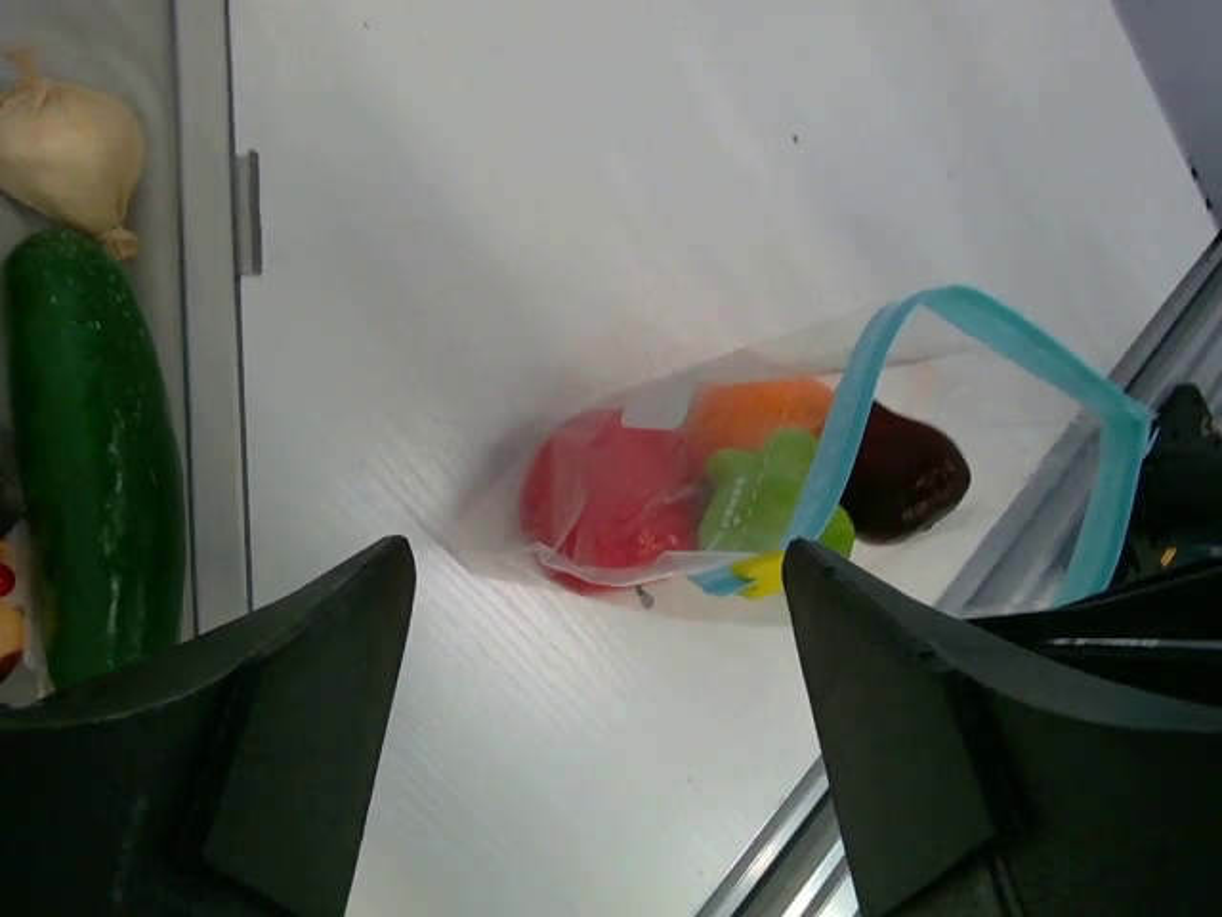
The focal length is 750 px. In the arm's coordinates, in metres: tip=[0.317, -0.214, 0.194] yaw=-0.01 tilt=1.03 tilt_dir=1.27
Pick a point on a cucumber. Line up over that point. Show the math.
Cucumber: pixel (100, 467)
Spot straight below the gripper: (422, 549)
Gap right in the picture ~ -0.107 m
Gap up in the picture ~ 0.025 m
Picture right, in the arm's axes = (cos(yaw), sin(yaw)) = (cos(-0.01), sin(-0.01)) = (1.000, -0.010)
Picture up, in the arm's axes = (-sin(yaw), cos(yaw)) = (0.010, 1.000)
Move = gap right * picture right + gap up * picture up = -0.107 * (1.000, -0.010) + 0.025 * (0.010, 1.000) = (-0.107, 0.026) m
Target = tip + move = (0.317, -0.214) + (-0.107, 0.026) = (0.210, -0.188) m
Length of the move = sqrt((-0.107)**2 + 0.026**2) = 0.110 m
Lined up before moving (within 0.02 m)? 0.110 >= 0.02, so no
